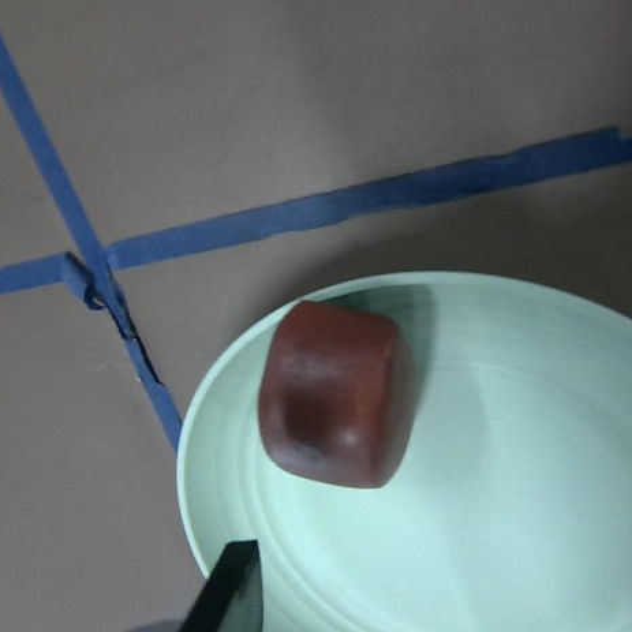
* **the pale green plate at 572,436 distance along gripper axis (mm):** 41
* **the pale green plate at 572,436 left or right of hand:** right
